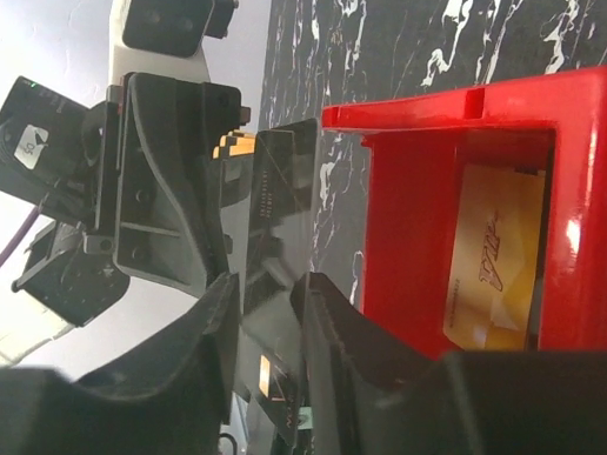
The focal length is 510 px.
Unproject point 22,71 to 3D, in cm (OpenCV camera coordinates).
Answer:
(-34.6, -19.3, 60.4)

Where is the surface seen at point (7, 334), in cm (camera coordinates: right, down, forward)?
(-21.5, 7.8, 36.0)

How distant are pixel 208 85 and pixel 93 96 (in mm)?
445

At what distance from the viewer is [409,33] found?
29.9 cm

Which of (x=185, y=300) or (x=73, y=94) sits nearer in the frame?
(x=73, y=94)

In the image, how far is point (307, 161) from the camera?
14.6 centimetres

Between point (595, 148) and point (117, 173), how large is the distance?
22.9 cm

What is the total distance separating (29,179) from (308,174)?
23.7cm

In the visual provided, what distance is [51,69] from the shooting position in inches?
24.12

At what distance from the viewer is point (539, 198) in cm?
19.7

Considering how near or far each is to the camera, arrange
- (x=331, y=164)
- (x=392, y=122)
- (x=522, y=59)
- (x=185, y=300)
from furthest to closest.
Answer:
(x=185, y=300) → (x=331, y=164) → (x=522, y=59) → (x=392, y=122)

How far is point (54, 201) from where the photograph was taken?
31.8 cm

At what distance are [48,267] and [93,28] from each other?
0.393 m

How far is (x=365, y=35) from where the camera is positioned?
356 millimetres

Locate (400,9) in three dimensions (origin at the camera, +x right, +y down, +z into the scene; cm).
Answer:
(5.9, -13.2, 30.8)

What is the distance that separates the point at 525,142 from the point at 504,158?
0.014 m

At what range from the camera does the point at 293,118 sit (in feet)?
1.686

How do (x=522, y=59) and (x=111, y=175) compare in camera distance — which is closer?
(x=522, y=59)

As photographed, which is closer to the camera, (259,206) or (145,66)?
(259,206)

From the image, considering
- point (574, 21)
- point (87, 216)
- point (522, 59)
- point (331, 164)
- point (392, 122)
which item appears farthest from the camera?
point (331, 164)

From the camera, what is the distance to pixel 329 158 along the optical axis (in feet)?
1.382

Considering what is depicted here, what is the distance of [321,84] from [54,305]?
0.277 metres

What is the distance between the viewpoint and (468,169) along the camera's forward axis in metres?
0.241
